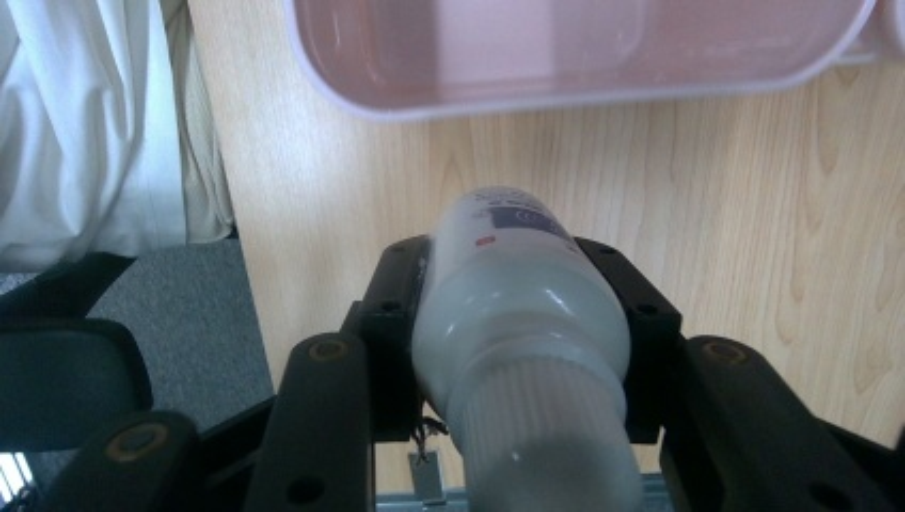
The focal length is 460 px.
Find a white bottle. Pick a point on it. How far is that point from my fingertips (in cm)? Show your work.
Where the fingertips would meet: pixel (488, 291), depth ≈ 11.2 cm
White bottle: pixel (519, 340), depth ≈ 6.5 cm
Ahead = object depth - fingertip depth = 6.5 - 11.2 = -4.7 cm
Right of the fingertips ≈ 0.1 cm
Down from the fingertips ≈ 0.3 cm
Straight-line distance = √(ahead² + right² + down²) = √((-4.7)² + 0.1² + 0.3²) = 4.7 cm
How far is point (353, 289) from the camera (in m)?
0.28
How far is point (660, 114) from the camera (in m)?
0.25
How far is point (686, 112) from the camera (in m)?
0.25
